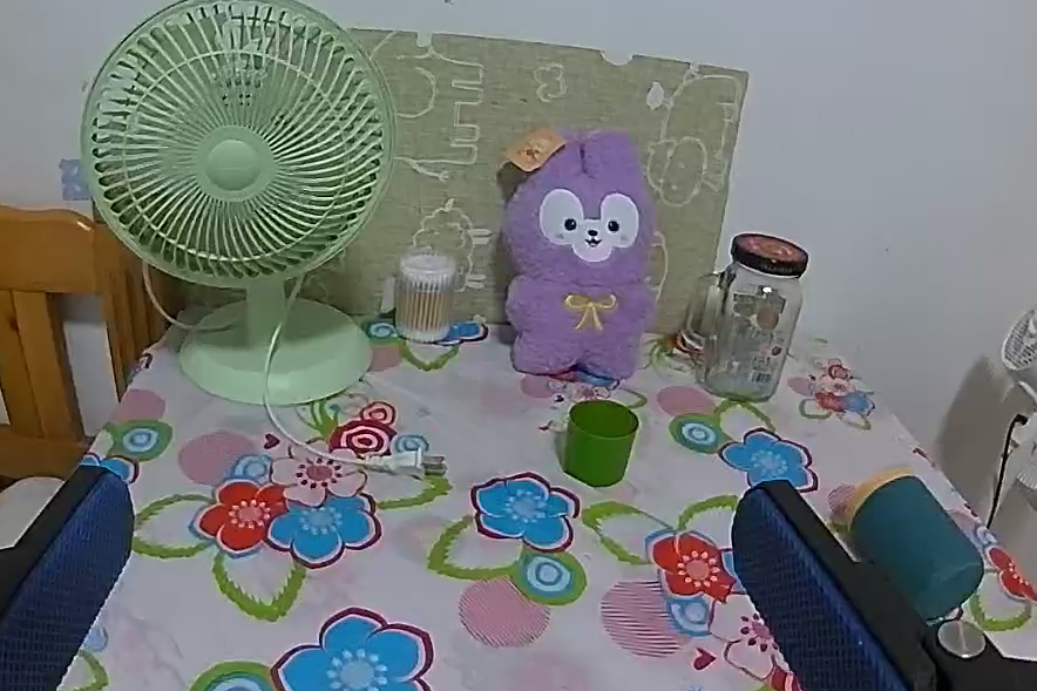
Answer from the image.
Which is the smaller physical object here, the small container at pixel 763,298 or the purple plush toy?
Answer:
The small container
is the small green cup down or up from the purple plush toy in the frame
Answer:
Down
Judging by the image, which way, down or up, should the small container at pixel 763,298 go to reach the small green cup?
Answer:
Down
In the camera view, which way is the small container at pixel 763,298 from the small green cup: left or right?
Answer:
Right
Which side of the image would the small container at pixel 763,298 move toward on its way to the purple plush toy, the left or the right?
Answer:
Left
